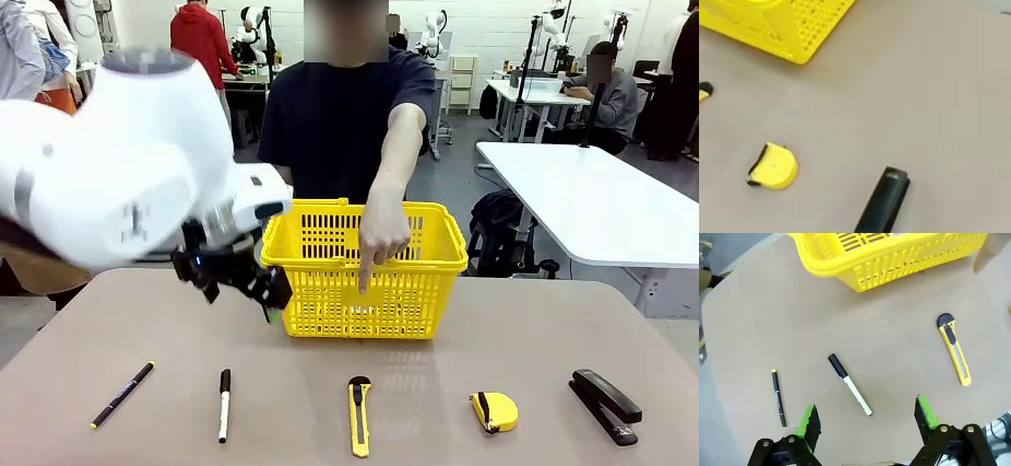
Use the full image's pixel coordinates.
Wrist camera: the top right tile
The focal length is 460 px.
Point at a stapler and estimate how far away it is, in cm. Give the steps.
Position in the image: (882, 214)
Endpoints: (865, 208), (894, 220)
Apparent size = √((894 − 865)² + (220 − 208)²) = 31 px
Physical size ≈ 3.8 cm
Depth = focal length × physical size / apparent size = 460 × 3.8 / 31 = 56.4 cm
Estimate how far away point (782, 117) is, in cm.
69.6
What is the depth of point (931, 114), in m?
0.631
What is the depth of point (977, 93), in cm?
63.0
